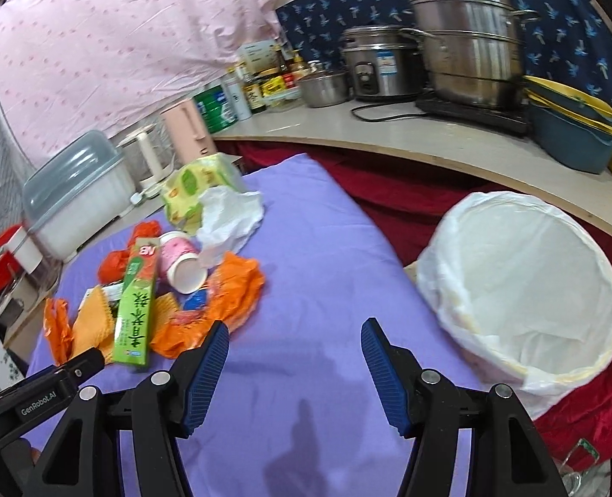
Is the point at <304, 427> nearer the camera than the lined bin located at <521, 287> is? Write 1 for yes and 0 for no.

1

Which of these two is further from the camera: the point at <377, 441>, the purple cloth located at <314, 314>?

That's the purple cloth located at <314, 314>.

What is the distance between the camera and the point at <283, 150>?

Approximately 71.2 cm.

